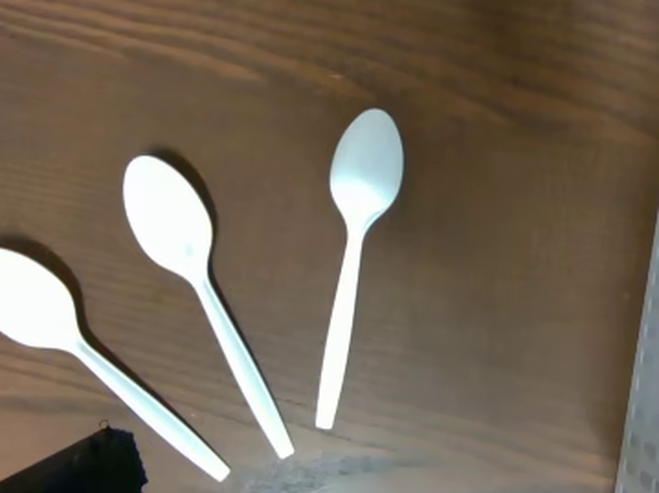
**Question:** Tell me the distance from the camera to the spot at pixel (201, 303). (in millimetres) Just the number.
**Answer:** 321

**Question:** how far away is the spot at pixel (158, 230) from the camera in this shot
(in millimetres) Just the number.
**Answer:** 320

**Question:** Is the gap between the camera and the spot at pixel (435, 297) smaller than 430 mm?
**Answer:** yes

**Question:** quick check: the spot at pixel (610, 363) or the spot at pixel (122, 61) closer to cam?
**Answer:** spot at pixel (610, 363)

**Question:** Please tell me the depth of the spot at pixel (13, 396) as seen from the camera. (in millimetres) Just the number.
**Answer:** 328

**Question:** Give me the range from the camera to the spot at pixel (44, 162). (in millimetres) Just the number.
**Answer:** 340

